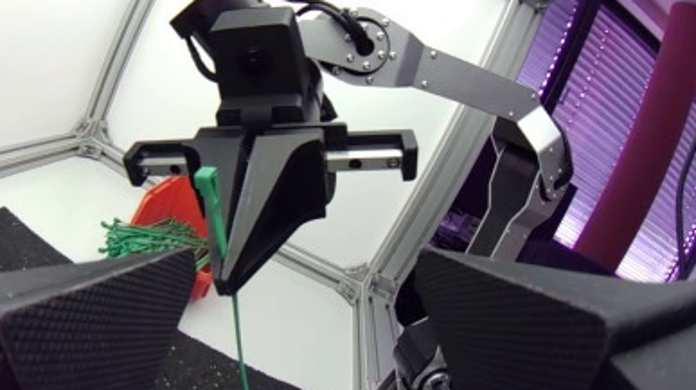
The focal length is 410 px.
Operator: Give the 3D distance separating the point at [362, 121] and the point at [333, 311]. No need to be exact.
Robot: 0.38 m
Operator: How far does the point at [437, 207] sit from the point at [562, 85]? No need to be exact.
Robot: 2.08 m
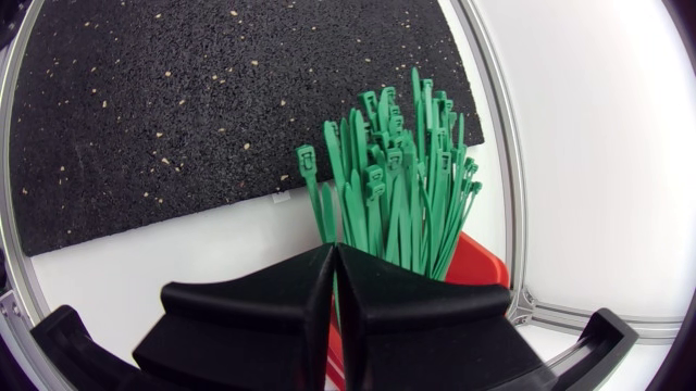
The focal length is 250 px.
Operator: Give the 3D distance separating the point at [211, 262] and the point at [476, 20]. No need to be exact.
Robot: 0.54 m
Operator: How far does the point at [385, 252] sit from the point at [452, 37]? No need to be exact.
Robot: 0.36 m
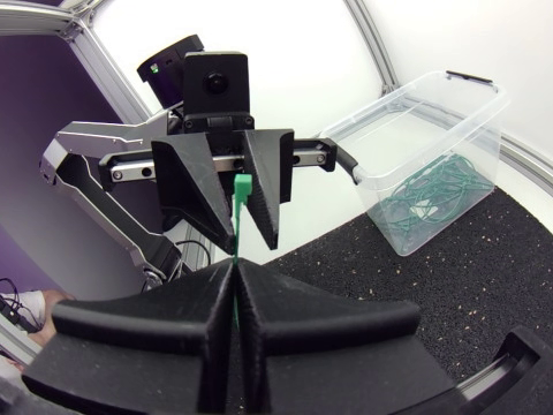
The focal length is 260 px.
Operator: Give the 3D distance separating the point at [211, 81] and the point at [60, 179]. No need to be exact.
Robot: 0.36 m
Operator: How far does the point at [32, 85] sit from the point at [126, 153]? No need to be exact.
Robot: 2.18 m
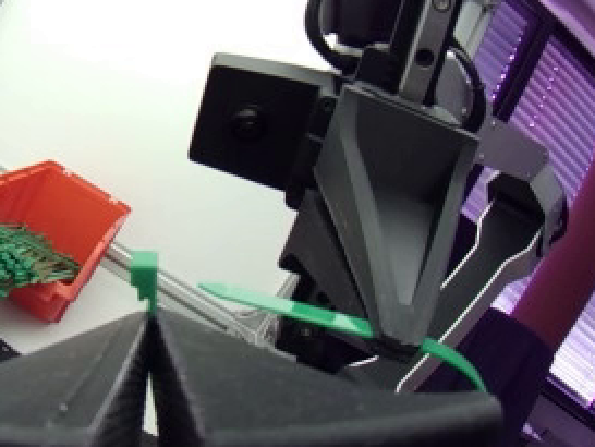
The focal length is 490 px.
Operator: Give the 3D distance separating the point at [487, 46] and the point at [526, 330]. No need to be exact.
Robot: 1.93 m
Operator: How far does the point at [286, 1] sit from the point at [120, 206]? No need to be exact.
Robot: 0.42 m
